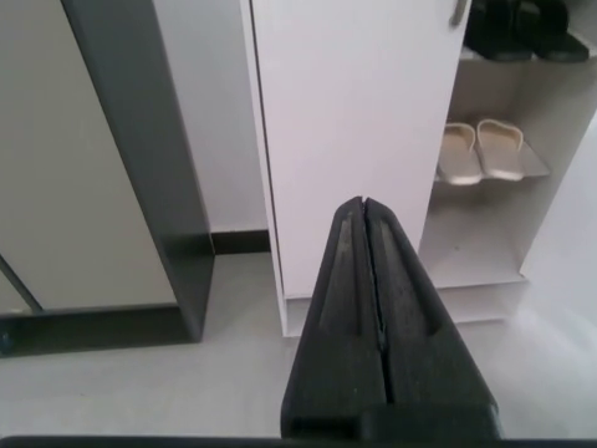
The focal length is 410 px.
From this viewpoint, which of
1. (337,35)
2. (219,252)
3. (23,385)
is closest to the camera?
(337,35)

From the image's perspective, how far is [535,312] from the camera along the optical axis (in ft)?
2.642

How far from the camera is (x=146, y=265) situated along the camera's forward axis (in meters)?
0.642

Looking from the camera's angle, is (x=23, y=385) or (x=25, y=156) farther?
(x=23, y=385)

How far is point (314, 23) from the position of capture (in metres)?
0.423

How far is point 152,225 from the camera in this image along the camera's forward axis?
59.5cm

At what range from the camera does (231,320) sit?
822mm

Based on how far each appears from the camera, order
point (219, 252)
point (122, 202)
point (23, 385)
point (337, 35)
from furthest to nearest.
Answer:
1. point (219, 252)
2. point (23, 385)
3. point (122, 202)
4. point (337, 35)

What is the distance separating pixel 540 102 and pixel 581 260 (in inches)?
10.58

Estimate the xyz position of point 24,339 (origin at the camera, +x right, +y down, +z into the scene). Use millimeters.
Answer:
(-498, 210, 775)

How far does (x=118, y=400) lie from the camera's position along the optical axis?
0.714m

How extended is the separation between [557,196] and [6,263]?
832 millimetres

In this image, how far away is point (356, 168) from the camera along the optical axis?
0.541 metres

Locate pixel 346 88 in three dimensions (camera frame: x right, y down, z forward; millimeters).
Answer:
(56, -156, 469)

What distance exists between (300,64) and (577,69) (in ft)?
1.355

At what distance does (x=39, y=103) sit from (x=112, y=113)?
73mm

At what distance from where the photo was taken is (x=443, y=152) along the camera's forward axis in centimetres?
65.6

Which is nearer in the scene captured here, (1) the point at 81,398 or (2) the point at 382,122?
(2) the point at 382,122

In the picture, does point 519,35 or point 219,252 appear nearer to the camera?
point 519,35

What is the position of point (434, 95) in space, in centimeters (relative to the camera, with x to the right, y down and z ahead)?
(16.4, -15.5, 47.9)

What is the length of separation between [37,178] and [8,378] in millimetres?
441

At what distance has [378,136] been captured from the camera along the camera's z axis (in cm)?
51.0

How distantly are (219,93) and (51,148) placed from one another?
0.305 metres
